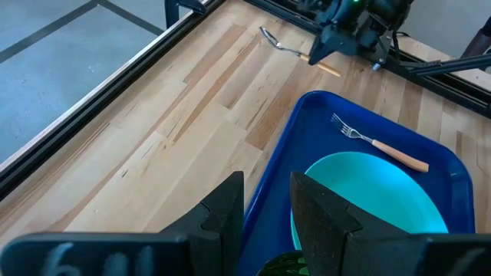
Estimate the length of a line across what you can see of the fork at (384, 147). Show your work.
Actual size ≈ 20.6 cm
Edge pixels: (331, 119), (427, 171)
Size in the image = √((427 - 331)² + (171 - 119)²) = 109 px
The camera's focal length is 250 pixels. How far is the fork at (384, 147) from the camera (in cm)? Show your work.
Depth = focal length × actual size / size in the image = 250 × 20.6 / 109 = 47.2 cm
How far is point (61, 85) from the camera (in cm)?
145.8
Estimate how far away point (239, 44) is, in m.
0.574
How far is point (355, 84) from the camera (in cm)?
57.5
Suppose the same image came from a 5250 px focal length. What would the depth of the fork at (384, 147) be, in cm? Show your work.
Depth = focal length × actual size / size in the image = 5250 × 20.6 / 109 = 992.2 cm
